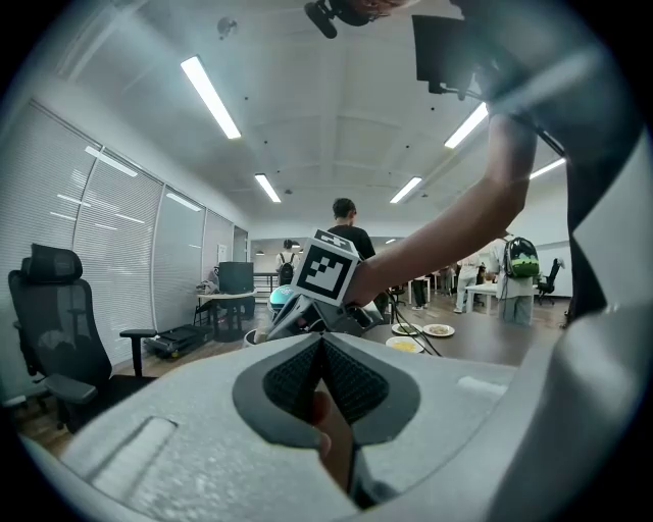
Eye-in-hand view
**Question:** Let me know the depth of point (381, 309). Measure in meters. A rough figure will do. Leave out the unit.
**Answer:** 1.14

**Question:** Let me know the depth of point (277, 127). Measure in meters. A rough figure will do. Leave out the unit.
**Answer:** 2.40

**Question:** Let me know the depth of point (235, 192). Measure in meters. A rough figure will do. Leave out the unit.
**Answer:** 3.74

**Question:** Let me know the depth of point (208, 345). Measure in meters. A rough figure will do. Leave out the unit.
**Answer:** 1.81

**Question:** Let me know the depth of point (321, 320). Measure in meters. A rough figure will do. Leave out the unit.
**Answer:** 0.21

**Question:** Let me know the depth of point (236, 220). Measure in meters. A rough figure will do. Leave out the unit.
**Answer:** 3.90

